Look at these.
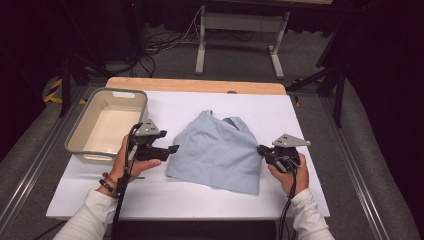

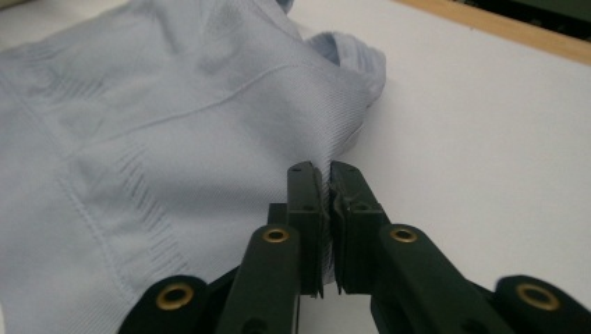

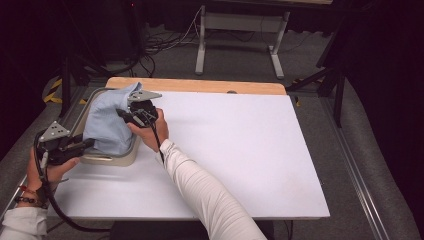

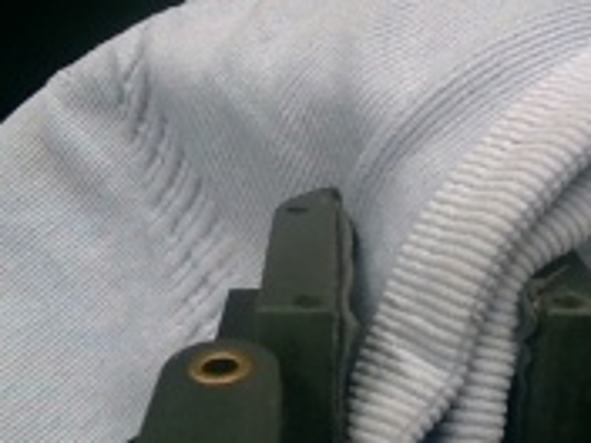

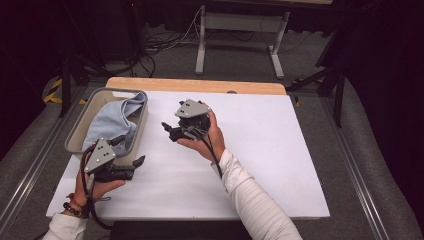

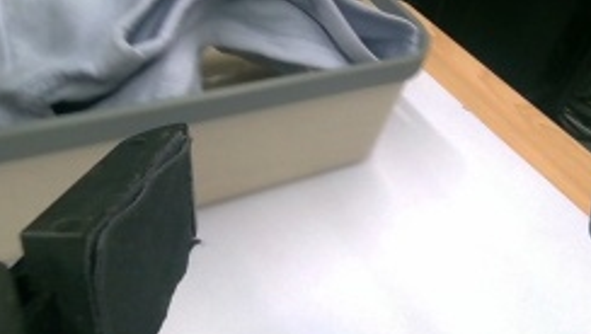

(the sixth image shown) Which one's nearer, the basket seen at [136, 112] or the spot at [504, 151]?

The basket seen at [136, 112].

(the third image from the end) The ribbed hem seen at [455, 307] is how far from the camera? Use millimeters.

About 74 mm.

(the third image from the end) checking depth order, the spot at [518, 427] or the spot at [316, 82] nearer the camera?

Pretty sure it's the spot at [518, 427].

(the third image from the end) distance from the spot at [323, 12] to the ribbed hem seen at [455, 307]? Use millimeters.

61 mm or so.

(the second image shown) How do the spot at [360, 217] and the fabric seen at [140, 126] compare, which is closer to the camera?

Closer: the spot at [360, 217]

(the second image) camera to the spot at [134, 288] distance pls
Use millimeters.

Somewhere near 139 mm.

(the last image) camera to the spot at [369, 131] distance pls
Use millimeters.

Depth: 315 mm.

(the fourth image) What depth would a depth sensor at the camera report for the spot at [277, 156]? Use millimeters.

Approximately 116 mm.

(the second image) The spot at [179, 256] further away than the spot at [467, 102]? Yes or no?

No.

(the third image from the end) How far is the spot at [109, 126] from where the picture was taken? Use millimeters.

I'd estimate 155 mm.

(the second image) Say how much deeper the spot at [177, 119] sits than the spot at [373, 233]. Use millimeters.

By about 115 mm.

